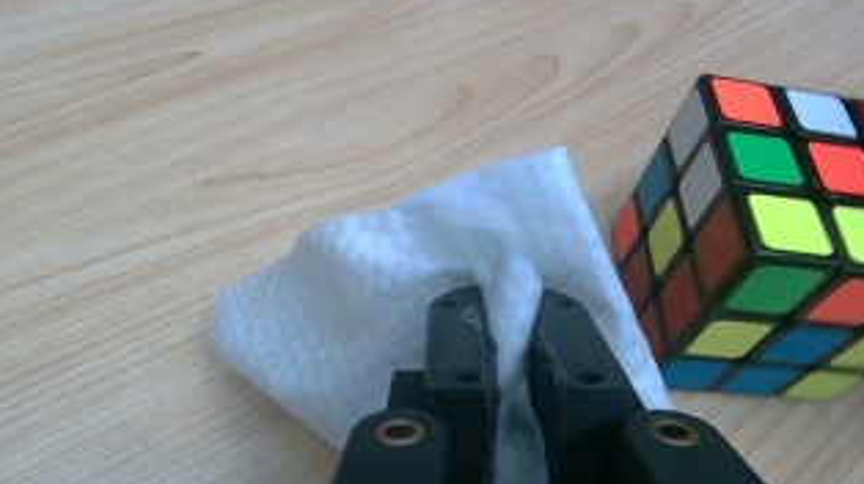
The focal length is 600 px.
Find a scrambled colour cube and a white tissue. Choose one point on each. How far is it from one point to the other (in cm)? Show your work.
Scrambled colour cube: at (796, 243), depth ≈ 11.4 cm
White tissue: at (414, 284), depth ≈ 9.8 cm
Difference across the image ≈ 7.3 cm
Depth difference = 11.4 - 9.8 = 1.6 cm
Distance = √(difference across the image² + depth difference²) = √(7.3² + 1.6²) = 7.5 cm
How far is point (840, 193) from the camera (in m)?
0.12
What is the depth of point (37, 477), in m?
0.13
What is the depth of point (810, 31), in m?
0.27
